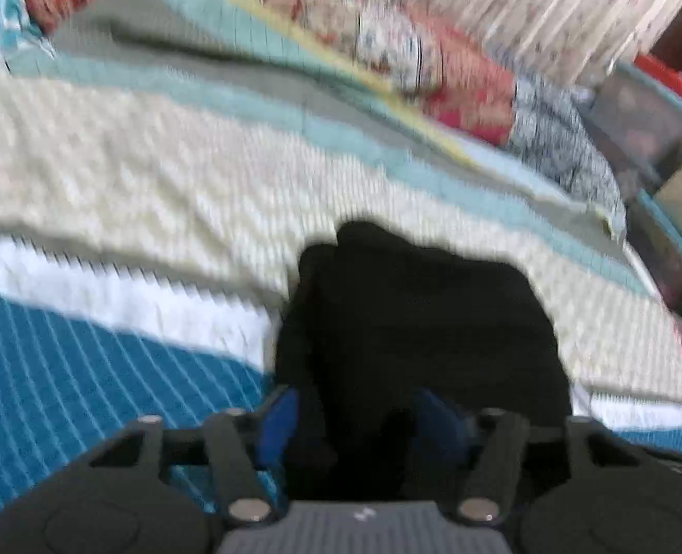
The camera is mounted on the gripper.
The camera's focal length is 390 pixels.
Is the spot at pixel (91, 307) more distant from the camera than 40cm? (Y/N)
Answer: N
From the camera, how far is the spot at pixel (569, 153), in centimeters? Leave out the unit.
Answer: 83.8
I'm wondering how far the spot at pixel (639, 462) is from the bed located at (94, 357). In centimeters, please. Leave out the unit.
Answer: 23.5
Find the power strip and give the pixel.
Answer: Not visible
